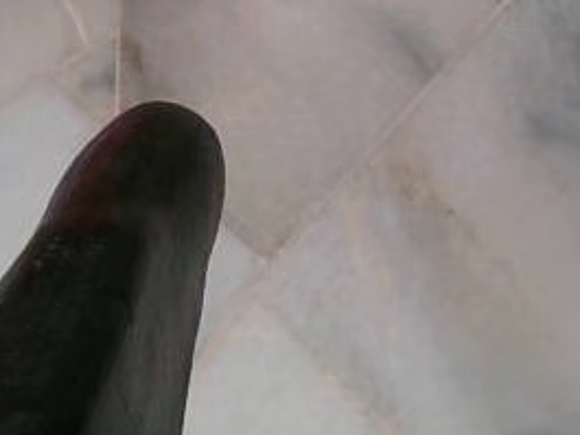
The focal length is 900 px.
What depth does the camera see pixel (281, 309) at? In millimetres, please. Roughly 688 millimetres.
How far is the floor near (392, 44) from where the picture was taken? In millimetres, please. It's roughly 710 millimetres from the lens.
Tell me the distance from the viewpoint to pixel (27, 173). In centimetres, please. About 76.1 centimetres from the camera.
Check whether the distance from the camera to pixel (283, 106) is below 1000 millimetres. yep
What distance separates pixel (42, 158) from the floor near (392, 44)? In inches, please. approx 12.0 inches
